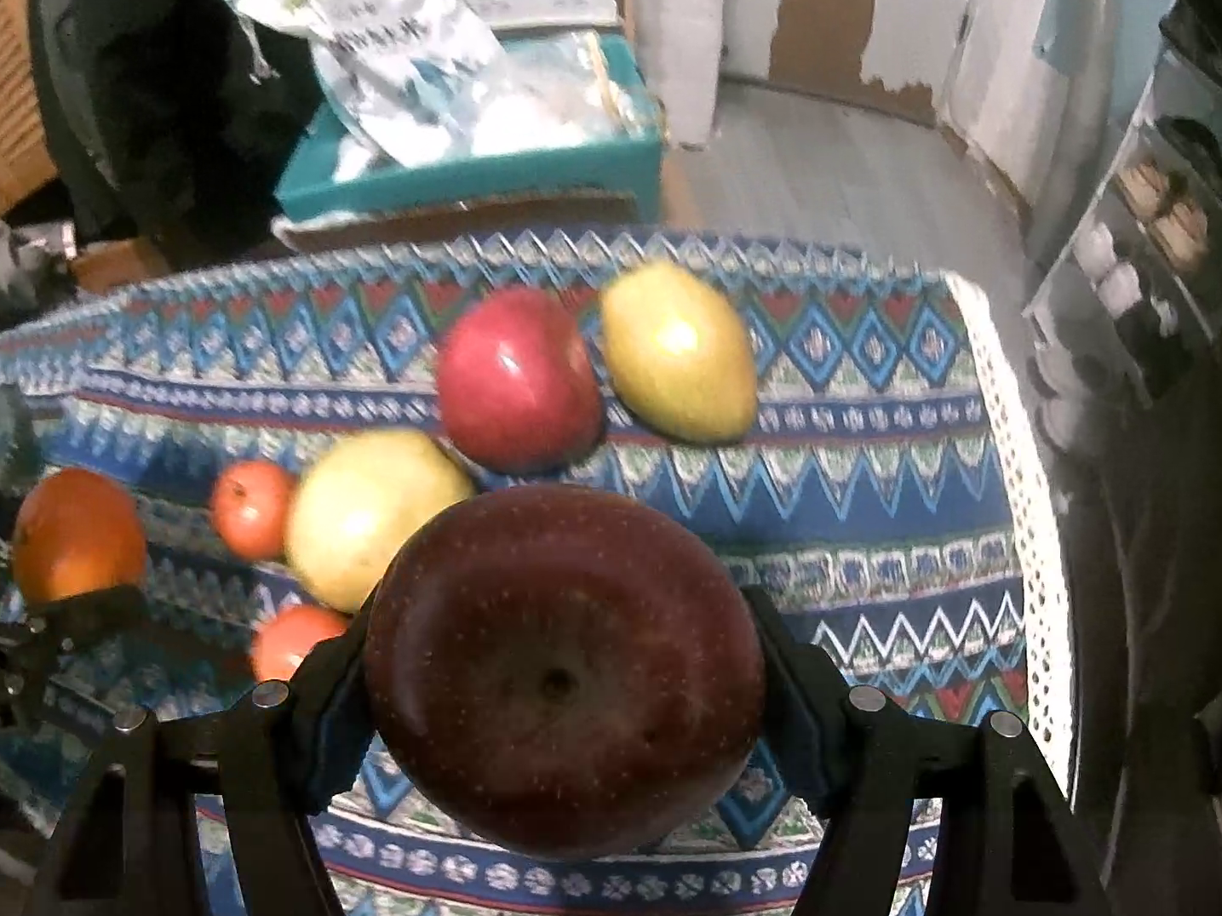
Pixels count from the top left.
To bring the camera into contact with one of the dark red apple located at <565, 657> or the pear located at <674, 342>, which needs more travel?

the pear

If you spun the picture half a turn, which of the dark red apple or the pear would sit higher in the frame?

the dark red apple

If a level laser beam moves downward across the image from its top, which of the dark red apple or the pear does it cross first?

the pear

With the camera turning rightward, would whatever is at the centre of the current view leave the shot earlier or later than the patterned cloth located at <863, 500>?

earlier

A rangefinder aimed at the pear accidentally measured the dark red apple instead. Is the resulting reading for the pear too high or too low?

too low

